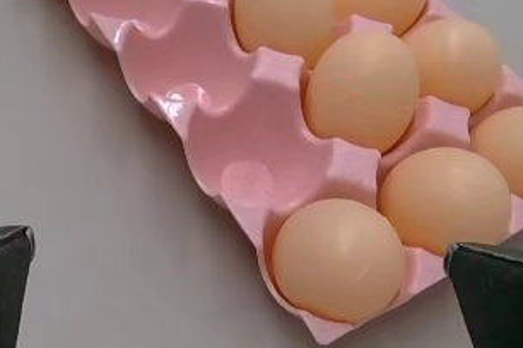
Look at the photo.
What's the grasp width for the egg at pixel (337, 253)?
about 39 millimetres

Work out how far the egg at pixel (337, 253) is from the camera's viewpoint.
about 196 millimetres

